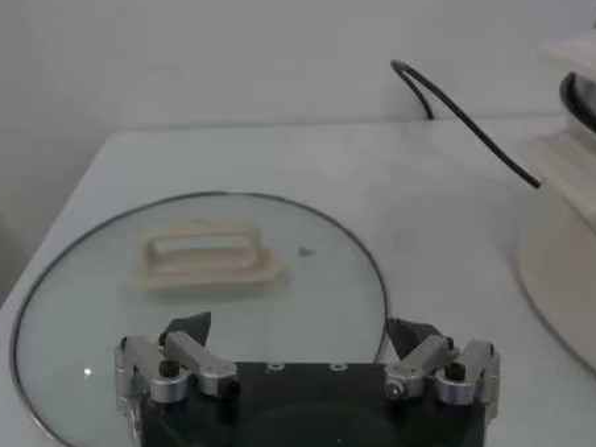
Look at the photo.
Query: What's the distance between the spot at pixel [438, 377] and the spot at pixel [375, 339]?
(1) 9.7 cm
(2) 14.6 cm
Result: 2
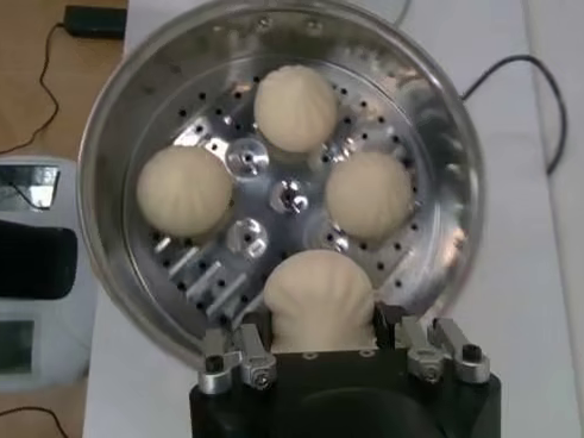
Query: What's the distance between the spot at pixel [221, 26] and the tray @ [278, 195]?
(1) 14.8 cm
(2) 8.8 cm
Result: 1
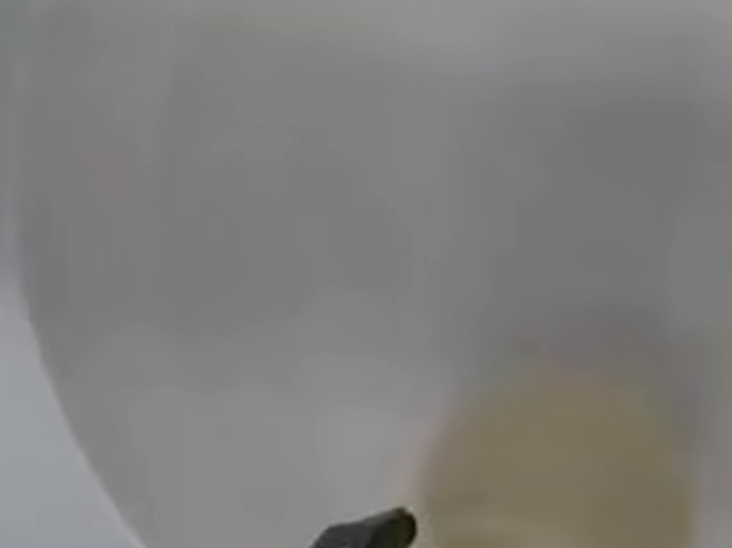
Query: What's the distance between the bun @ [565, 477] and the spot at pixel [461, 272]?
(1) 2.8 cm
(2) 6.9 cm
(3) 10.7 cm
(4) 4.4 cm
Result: 2
